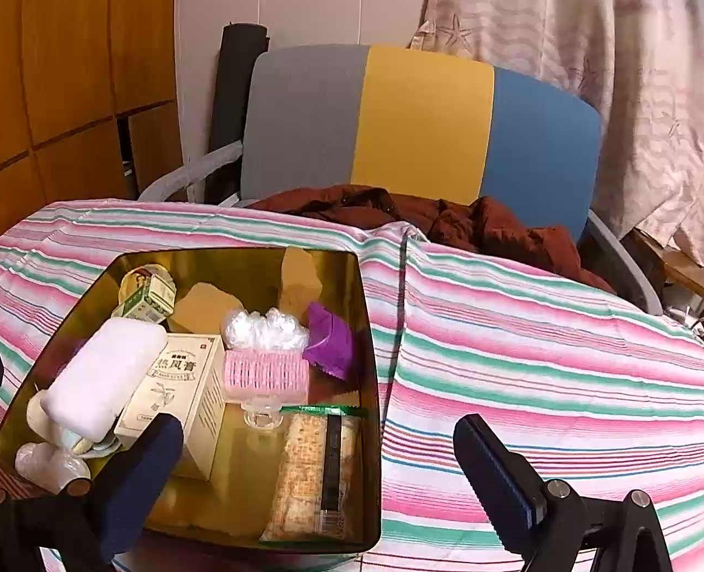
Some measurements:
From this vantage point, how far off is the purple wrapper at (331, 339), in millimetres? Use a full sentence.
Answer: The purple wrapper at (331, 339) has a depth from the camera of 256 millimetres.
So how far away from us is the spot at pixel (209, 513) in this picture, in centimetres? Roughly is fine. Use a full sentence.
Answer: The spot at pixel (209, 513) sits 17 centimetres from the camera.
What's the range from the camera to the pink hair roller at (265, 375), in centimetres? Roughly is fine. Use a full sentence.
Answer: In this image, the depth of the pink hair roller at (265, 375) is roughly 23 centimetres.
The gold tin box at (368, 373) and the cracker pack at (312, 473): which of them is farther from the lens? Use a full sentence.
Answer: Between the cracker pack at (312, 473) and the gold tin box at (368, 373), the one that lies farther from the camera is the gold tin box.
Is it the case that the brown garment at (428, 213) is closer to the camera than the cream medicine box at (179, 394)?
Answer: no
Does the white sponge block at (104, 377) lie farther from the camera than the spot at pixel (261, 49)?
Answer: no
